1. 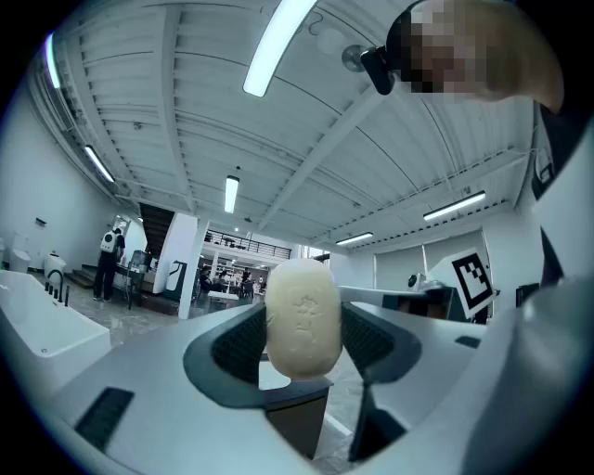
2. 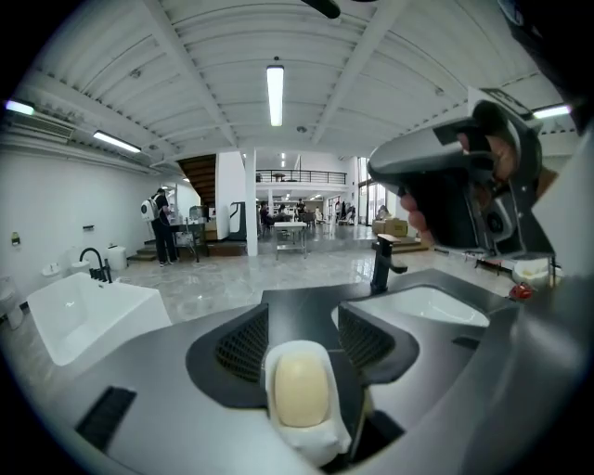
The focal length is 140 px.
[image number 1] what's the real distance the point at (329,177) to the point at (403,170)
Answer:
1.13 m
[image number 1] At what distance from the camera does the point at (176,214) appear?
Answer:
3.16 m
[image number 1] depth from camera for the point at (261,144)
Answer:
1.59 m
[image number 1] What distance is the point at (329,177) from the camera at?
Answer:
2.06 m
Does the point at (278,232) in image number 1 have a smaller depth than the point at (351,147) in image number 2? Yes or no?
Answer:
no
